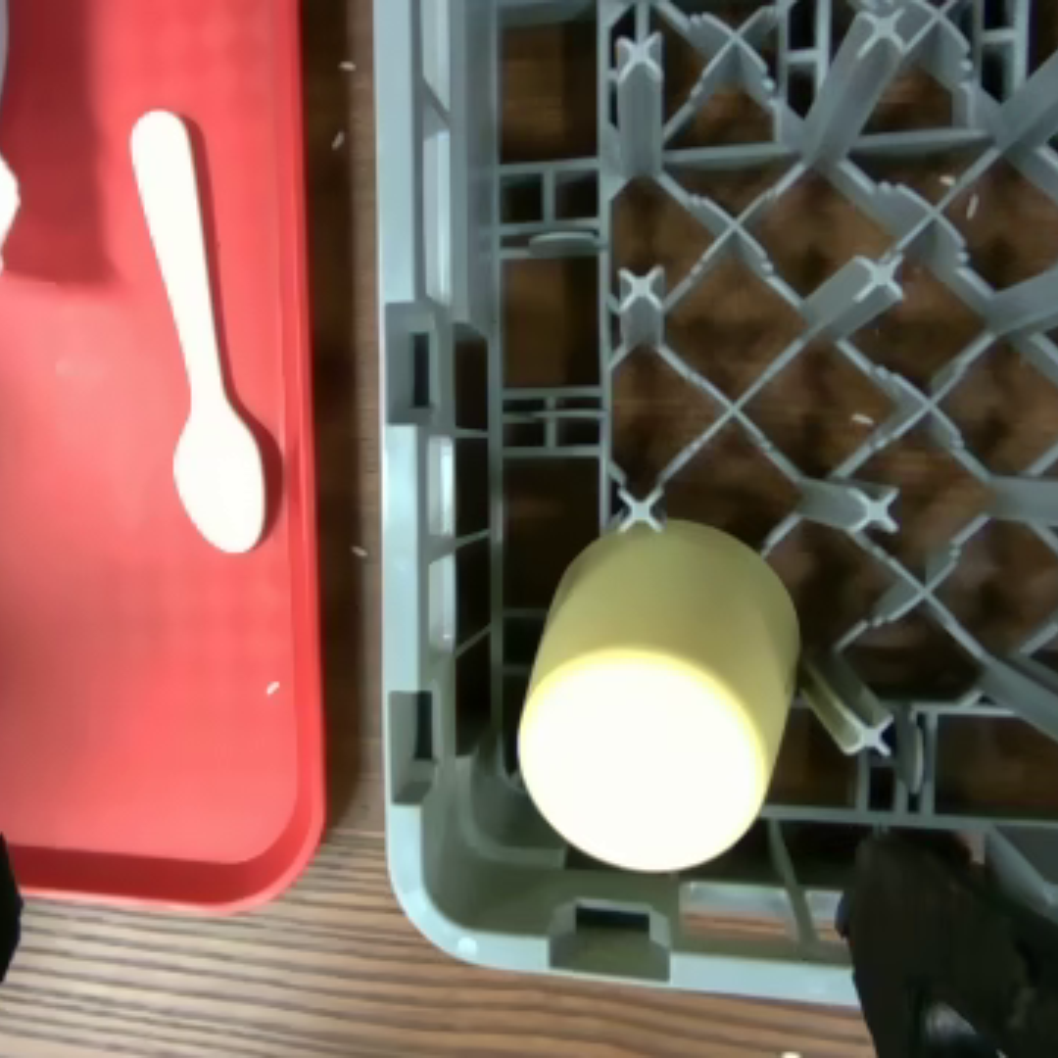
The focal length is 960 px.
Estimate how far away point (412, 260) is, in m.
0.229
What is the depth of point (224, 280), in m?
0.343
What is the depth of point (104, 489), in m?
0.362
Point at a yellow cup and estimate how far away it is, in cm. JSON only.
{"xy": [650, 700], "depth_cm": 20.1}
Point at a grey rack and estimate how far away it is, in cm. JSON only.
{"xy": [477, 903], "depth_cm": 25.0}
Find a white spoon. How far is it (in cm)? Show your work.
Pixel: (204, 336)
Opposite edges: (167, 113), (230, 549)
Size in pixels = sqrt((230 - 167)^2 + (549 - 113)^2) = 441 px
True size ≈ 15.7 cm
Distance = focal length * true size / size in pixels = 960 * 15.7 / 441 = 34.2 cm
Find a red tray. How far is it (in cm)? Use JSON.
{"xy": [80, 677], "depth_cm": 37.0}
